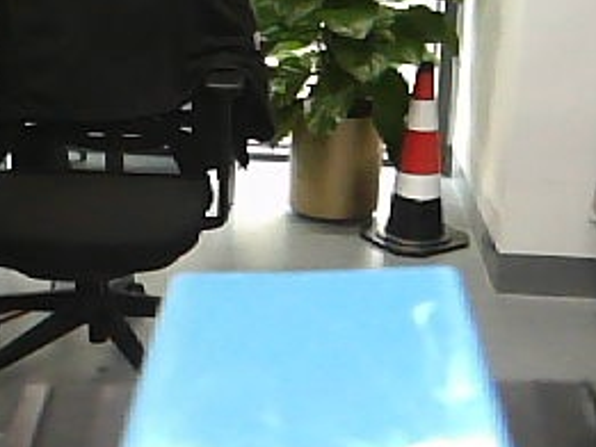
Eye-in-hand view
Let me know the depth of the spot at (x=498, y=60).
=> Approx. 2.82 m.
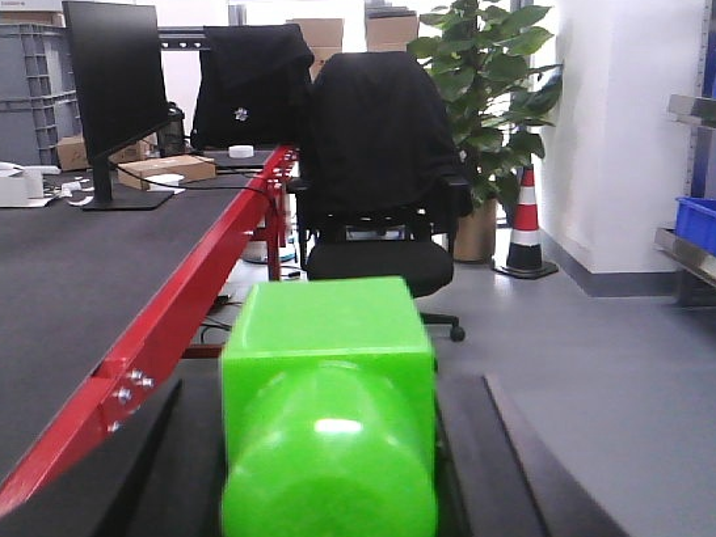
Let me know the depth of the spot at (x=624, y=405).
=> Approx. 2.07 m.
